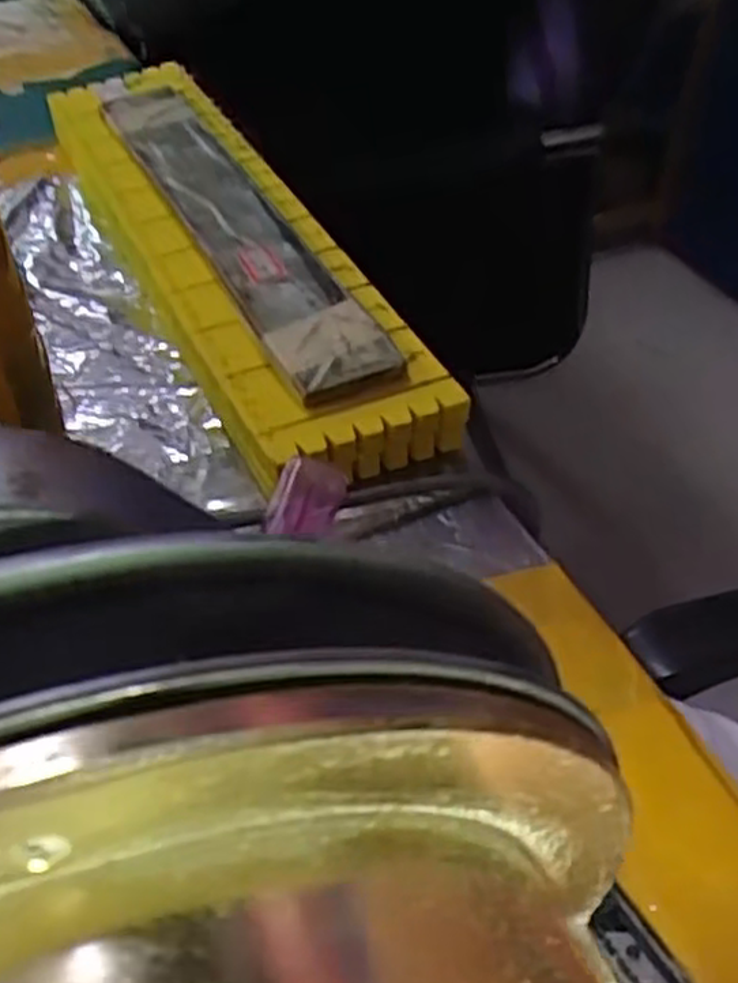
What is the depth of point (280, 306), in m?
0.443
